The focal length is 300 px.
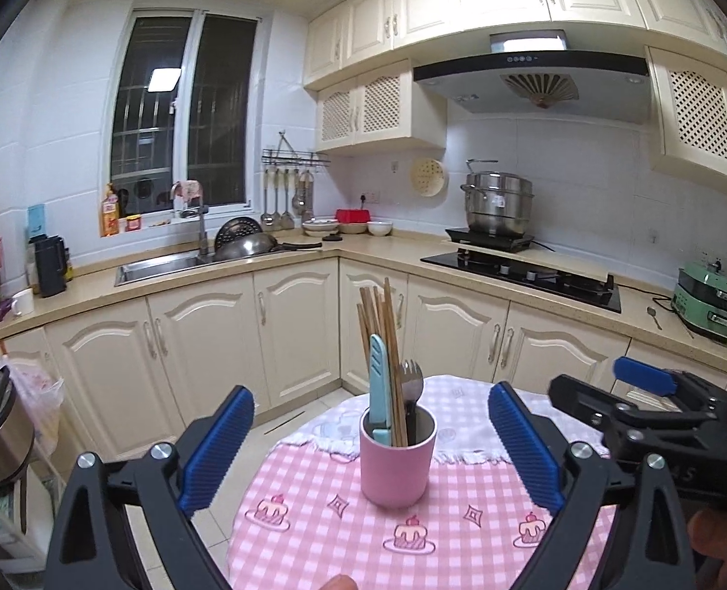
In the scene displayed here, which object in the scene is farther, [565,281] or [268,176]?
[268,176]

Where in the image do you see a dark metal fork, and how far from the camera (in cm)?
(412, 380), 32.6 cm

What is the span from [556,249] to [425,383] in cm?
109.5

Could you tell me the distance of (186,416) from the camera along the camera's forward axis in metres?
1.02

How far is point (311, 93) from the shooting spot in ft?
5.36

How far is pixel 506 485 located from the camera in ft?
1.00

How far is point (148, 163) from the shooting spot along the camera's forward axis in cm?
118.9

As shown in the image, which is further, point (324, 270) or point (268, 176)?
point (268, 176)

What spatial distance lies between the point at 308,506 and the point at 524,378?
820mm

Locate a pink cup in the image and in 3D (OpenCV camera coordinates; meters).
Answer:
(398,459), at (0.033, 0.158, 0.260)

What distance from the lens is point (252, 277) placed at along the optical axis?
112.7 cm

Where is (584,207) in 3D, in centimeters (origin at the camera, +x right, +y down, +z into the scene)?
(98.1, -39.8, 104.6)

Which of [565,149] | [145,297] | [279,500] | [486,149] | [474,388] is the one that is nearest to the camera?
[279,500]

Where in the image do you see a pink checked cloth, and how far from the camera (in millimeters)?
(318,525), 261 millimeters

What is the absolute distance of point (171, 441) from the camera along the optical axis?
3.220 ft

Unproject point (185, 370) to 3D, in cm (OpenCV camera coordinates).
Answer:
(-68.5, 28.6, 99.3)

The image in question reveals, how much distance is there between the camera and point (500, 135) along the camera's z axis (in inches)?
48.85

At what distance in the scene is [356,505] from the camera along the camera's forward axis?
0.962 ft

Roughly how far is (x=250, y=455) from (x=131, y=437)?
53.9 centimetres

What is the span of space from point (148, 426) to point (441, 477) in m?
1.15
